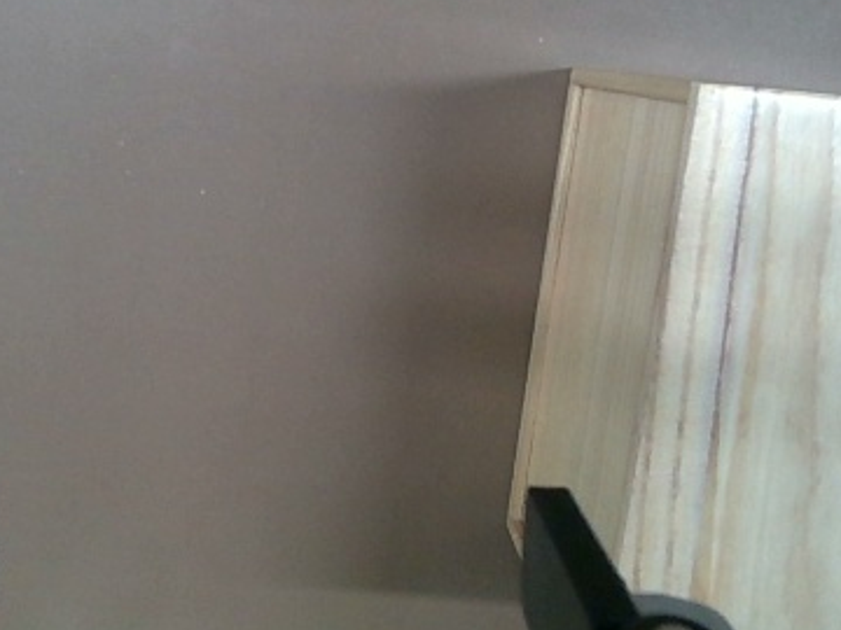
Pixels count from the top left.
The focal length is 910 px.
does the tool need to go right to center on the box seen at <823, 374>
yes
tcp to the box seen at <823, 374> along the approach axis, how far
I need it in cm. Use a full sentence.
The approach-axis offset between the TCP and the box seen at <823, 374> is 28 cm.
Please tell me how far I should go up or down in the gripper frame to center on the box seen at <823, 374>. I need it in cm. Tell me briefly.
Go 5 cm down.
